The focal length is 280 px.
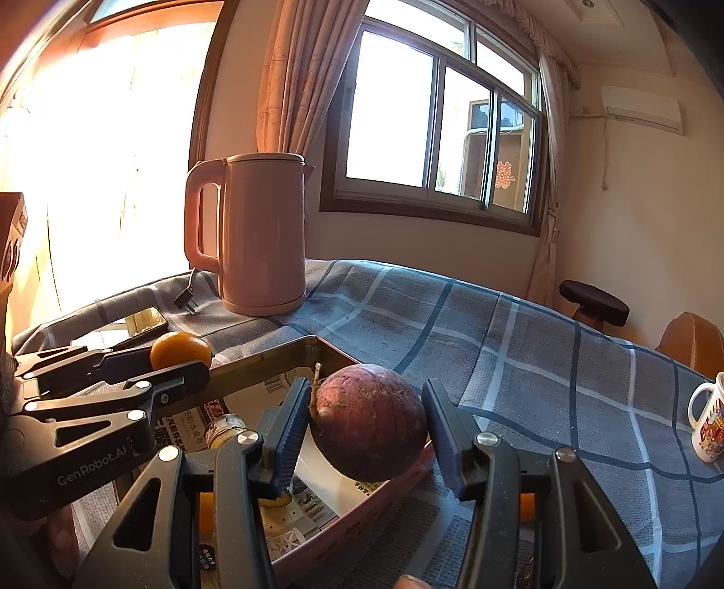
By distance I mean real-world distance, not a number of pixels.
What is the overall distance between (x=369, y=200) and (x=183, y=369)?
118.5 centimetres

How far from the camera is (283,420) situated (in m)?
0.087

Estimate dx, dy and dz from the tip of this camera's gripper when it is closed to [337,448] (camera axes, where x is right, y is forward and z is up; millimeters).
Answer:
(-11, -40, -12)

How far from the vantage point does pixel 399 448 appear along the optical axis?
0.292 ft

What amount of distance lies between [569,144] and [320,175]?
2.271 metres

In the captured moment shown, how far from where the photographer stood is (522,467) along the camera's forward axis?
0.062m

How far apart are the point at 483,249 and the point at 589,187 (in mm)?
1313

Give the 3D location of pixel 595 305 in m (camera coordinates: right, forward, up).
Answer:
(1.517, 1.367, 0.046)

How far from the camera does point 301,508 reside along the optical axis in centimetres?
13.8

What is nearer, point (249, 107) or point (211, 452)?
point (211, 452)

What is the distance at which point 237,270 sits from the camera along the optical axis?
35.8 centimetres

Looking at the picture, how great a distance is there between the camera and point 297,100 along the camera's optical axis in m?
0.763

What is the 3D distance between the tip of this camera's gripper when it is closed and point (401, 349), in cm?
20.1

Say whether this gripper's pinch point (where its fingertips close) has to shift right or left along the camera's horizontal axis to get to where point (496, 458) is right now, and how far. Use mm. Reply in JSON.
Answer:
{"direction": "right", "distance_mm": 35}

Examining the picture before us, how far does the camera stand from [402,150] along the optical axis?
1245mm

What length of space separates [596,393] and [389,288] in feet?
1.073

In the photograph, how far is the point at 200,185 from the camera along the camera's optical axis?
30.7 centimetres

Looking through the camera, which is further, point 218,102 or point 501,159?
point 501,159

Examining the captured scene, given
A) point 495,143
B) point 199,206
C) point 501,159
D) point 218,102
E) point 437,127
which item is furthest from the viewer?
point 501,159

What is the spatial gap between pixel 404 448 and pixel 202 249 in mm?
1109

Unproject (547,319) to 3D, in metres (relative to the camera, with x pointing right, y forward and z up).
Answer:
(0.251, 0.323, -0.010)

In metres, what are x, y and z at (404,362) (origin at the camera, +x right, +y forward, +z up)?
(0.044, 0.303, -0.056)

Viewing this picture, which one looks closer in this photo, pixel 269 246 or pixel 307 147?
pixel 269 246

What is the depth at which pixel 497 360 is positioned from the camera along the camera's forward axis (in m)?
0.296

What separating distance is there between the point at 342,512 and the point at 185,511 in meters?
0.119

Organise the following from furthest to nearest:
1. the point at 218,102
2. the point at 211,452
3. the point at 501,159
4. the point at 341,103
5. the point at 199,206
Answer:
the point at 501,159 > the point at 341,103 > the point at 218,102 > the point at 199,206 > the point at 211,452

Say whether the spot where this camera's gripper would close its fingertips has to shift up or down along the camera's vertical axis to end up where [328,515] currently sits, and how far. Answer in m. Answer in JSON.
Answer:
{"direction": "down", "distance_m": 0.087}
